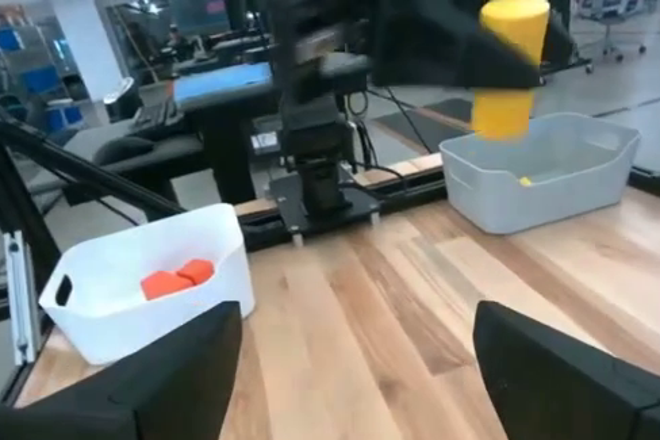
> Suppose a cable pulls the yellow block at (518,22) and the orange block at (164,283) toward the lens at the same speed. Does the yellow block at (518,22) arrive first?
yes
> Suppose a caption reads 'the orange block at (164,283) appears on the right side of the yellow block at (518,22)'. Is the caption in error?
yes
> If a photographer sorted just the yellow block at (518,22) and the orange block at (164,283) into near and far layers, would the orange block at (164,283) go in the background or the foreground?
the background
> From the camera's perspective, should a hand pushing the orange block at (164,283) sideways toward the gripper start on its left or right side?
left
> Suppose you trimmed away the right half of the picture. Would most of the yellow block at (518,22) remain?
no
